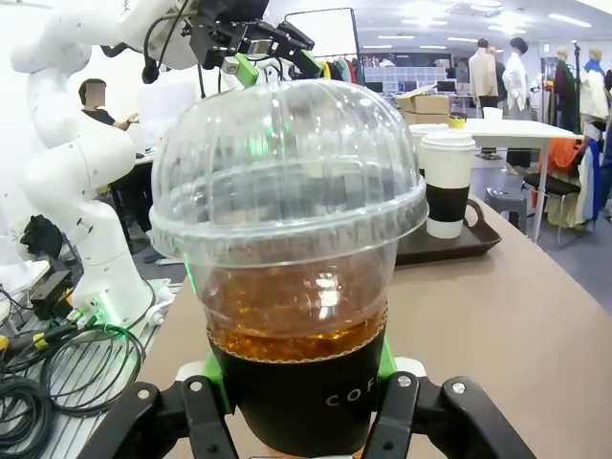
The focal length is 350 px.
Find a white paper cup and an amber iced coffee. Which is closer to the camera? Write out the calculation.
White paper cup: at (491, 114), depth ≈ 190.0 cm
Amber iced coffee: at (290, 186), depth ≈ 7.9 cm
Comparison: 7.9 < 190.0
Closer to the camera: amber iced coffee
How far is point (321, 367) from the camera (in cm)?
9.3
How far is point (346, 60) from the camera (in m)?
3.89
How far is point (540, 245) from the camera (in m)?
2.16
